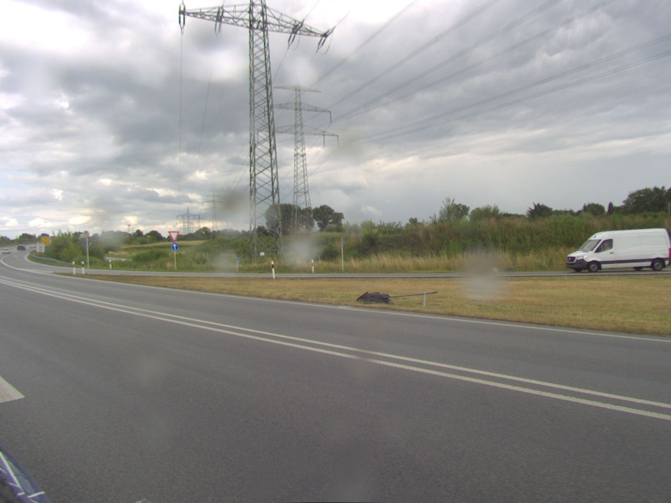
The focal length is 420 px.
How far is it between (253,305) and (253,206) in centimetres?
3154

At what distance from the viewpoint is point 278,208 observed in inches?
1717

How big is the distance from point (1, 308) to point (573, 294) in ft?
59.7

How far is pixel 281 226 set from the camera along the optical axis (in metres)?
43.7

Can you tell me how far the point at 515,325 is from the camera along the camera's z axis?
8933 millimetres

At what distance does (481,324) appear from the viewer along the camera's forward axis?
908 cm

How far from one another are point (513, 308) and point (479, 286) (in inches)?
288

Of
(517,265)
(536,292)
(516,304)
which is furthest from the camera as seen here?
(517,265)

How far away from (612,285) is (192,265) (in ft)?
121

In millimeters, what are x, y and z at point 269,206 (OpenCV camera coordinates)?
(-7282, -4818, 45910)

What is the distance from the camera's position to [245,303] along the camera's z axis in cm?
1336

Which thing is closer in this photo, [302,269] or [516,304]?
[516,304]

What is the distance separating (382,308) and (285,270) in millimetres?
26357

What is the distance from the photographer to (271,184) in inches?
1805

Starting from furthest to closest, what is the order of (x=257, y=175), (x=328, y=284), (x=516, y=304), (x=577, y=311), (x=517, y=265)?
1. (x=257, y=175)
2. (x=517, y=265)
3. (x=328, y=284)
4. (x=516, y=304)
5. (x=577, y=311)

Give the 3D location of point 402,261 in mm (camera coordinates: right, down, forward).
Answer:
(5530, 830, 34504)

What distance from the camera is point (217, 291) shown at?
18.9 m

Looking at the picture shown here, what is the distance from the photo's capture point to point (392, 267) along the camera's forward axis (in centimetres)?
3444

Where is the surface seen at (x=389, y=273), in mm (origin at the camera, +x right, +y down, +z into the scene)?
(4060, 1561, 31271)

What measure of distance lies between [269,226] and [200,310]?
34.8 meters

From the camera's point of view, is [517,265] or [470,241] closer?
[517,265]

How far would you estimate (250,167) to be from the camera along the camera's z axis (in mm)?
44741

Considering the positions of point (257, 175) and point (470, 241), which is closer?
point (470, 241)
